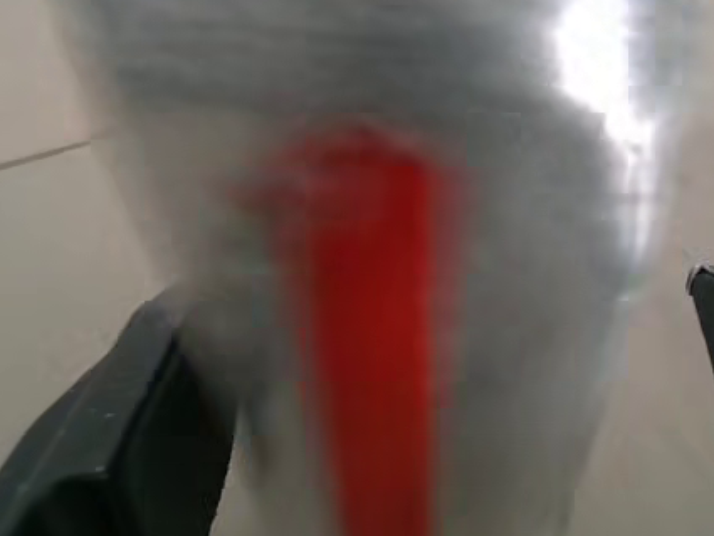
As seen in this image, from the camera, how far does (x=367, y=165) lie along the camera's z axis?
5.8 centimetres

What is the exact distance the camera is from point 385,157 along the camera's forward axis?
0.058 metres

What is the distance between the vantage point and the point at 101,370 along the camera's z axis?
73mm

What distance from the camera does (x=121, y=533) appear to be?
65mm

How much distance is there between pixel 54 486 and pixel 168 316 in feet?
0.076

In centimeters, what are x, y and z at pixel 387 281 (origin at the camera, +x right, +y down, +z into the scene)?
(0.3, 0.1, 6.2)

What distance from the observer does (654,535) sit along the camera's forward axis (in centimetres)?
10.1

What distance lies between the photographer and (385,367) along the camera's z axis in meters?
0.065

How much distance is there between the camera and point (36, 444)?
66 millimetres

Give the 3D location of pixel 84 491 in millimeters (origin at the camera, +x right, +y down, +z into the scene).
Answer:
(-25, 20, 62)

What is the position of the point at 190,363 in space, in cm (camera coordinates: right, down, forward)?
(-1.8, 1.1, 7.6)

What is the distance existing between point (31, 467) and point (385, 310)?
3.5 centimetres

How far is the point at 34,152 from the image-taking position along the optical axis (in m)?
0.207

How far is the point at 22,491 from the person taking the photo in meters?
0.061
